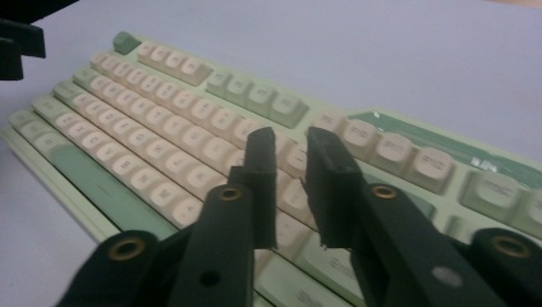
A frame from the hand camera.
Need to know the nearer one: point (141,275) or point (44,65). -> point (141,275)
Compute the depth of point (134,156) in camera coordinates. (in mm) A rough figure will do. -> 172
In the actual world, point (141,275) is how far from point (134,156)? (in mm) A rough figure will do. -> 135
Which object, point (356,14) or point (187,132), has more distance to the camera? -> point (356,14)
How far back is point (459,45) relative to point (359,175), as seen by the camera? (in mm) A rough figure will do. -> 160
